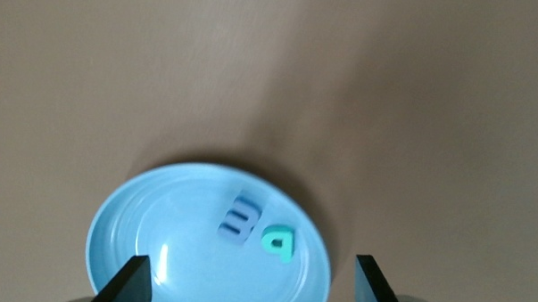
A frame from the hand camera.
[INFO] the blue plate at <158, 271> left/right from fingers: left 9 centimeters
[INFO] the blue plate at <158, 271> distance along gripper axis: 13 centimeters
